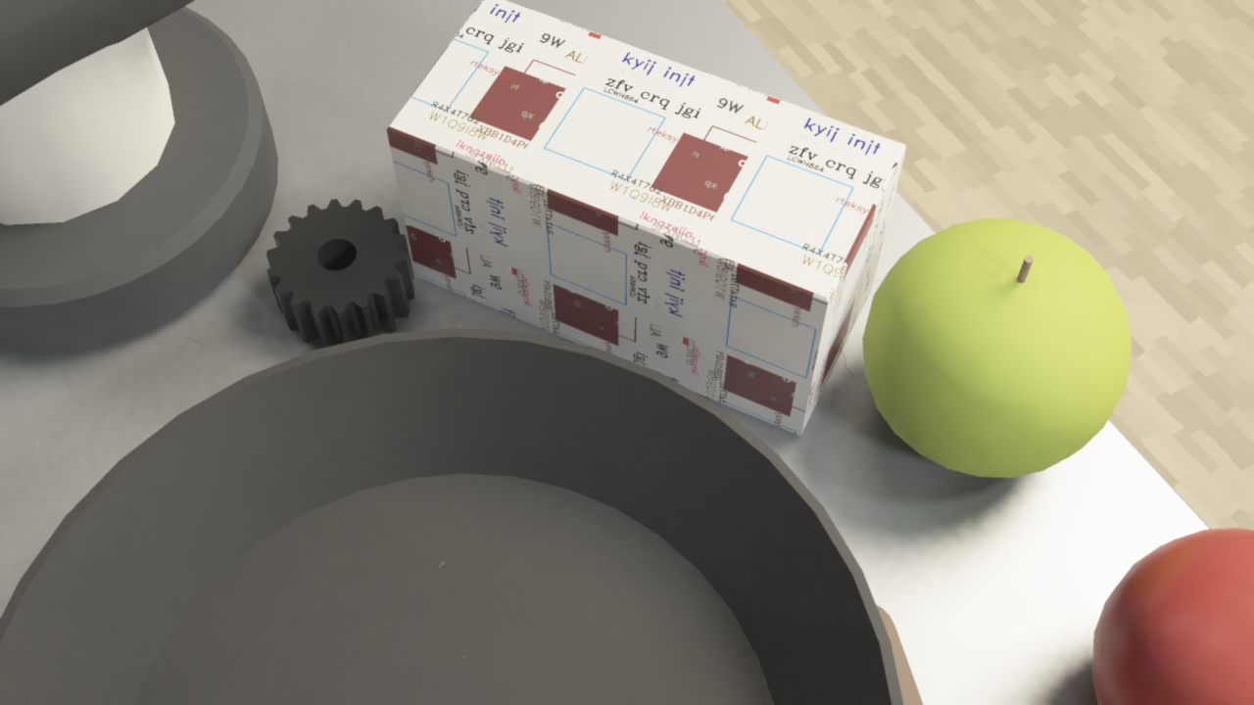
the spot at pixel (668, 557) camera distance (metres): 0.45
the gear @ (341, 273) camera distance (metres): 0.49
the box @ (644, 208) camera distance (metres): 0.43
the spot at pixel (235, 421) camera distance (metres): 0.44
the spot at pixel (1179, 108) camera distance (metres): 1.67
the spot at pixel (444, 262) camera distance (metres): 0.50
